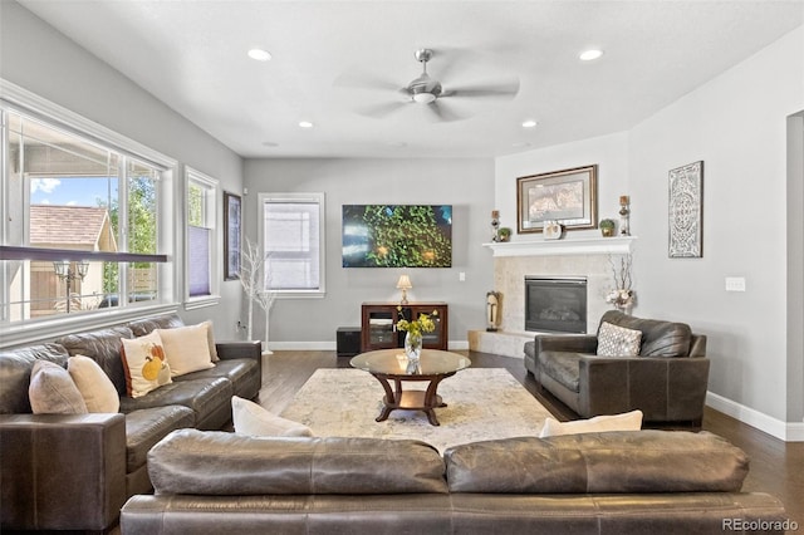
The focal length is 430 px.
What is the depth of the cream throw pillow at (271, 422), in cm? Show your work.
Opposite edges: (231, 406), (313, 435)
True size ≈ 30.9 cm
Size in the image = √((313 - 231)² + (435 - 406)²) = 87 px
Distance from the camera = focal length · true size / size in the image = 430 · 30.9 / 87 = 152.7 cm
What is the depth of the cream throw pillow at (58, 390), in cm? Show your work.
Opposite edges: (28, 398), (83, 398)
True size ≈ 28.0 cm
Size in the image = 83 - 28 = 55 px
Distance from the camera = focal length · true size / size in the image = 430 · 28.0 / 55 = 218.9 cm
